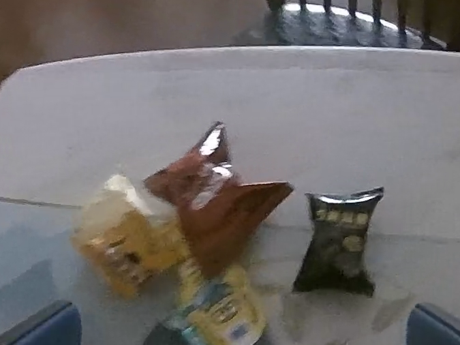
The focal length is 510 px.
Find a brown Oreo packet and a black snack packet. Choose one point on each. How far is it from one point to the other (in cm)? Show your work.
Brown Oreo packet: pixel (221, 212), depth ≈ 35.5 cm
Black snack packet: pixel (342, 218), depth ≈ 34.3 cm
Gap across the image ≈ 8.3 cm
Depth gap = 35.5 − 34.3 = 1.2 cm
Straight-line distance = √(gap across the image² + depth gap²) = √(8.3² + 1.2²) = 8.4 cm
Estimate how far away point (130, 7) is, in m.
1.871
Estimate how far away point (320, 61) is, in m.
0.460
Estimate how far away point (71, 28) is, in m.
1.899
